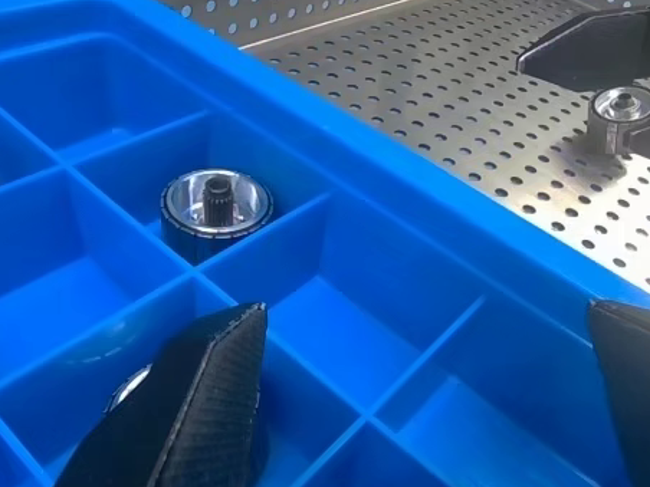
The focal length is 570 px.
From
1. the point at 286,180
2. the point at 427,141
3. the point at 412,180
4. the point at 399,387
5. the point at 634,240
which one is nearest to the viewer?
the point at 399,387

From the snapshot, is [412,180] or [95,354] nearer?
[95,354]

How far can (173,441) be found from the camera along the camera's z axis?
0.064 meters

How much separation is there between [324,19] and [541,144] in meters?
0.182

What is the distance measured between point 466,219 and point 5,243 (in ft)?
0.436

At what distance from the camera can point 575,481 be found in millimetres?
151

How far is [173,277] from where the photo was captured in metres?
0.154

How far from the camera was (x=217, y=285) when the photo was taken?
0.156 meters

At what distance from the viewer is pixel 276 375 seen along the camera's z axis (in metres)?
0.140

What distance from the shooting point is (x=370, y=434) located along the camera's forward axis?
125 mm

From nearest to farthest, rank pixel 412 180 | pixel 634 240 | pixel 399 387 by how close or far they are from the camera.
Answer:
pixel 399 387
pixel 412 180
pixel 634 240

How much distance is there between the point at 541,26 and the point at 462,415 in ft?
1.266

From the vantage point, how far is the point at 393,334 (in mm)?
180

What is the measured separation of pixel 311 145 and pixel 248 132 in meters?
0.028

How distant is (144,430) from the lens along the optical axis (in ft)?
0.215

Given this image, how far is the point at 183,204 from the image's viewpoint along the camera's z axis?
0.189 meters

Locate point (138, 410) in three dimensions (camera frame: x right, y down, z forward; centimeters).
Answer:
(-2.2, 2.0, 6.9)

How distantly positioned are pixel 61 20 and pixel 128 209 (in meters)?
0.073

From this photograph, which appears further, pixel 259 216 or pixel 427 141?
pixel 427 141

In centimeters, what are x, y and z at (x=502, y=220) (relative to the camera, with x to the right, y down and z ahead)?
(4.7, -0.6, 14.7)

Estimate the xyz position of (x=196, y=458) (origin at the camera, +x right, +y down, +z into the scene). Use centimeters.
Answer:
(-1.6, 2.7, 6.9)

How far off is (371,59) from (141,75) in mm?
189
